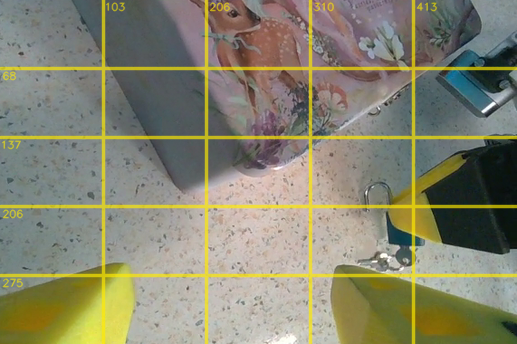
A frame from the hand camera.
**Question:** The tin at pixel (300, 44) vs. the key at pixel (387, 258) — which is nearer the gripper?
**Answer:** The tin

